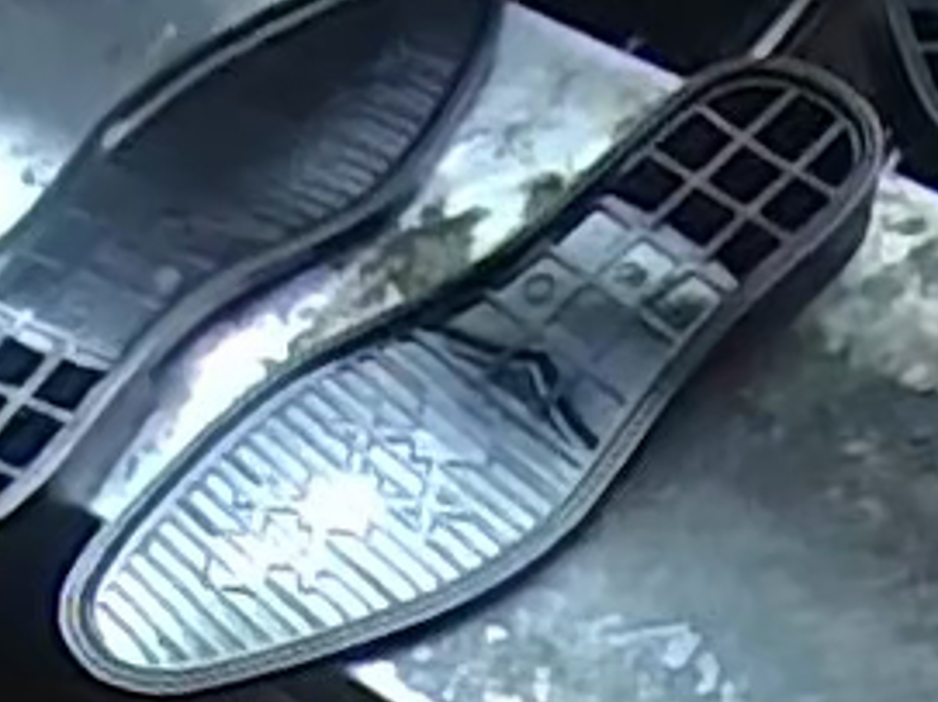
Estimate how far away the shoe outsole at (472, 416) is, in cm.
55.7
